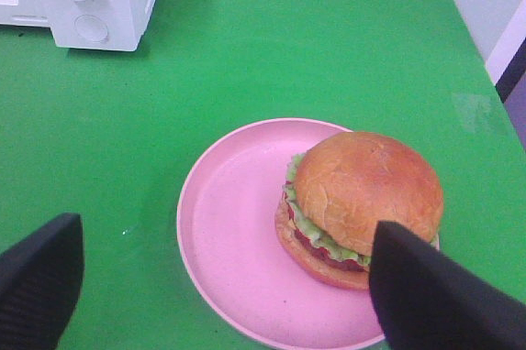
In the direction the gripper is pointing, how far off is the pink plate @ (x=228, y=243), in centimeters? 22.5 centimeters
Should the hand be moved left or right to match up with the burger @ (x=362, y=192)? right
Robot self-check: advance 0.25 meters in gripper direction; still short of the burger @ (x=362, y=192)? no
